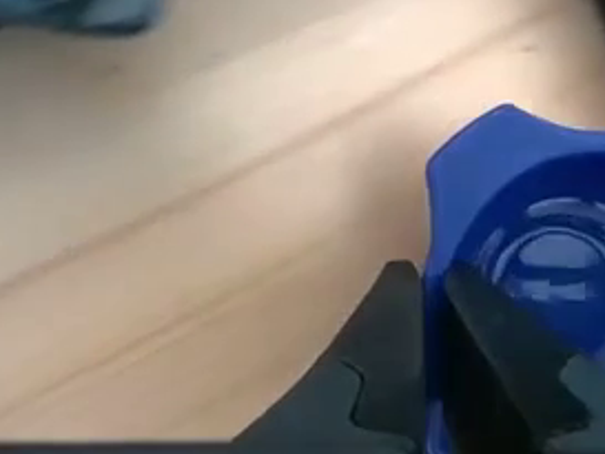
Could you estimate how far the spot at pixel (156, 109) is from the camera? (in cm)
Close to 11.5 cm.

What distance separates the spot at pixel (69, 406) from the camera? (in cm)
About 11.5 cm from the camera.

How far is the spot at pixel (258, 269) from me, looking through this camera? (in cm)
I'd estimate 11.9 cm.

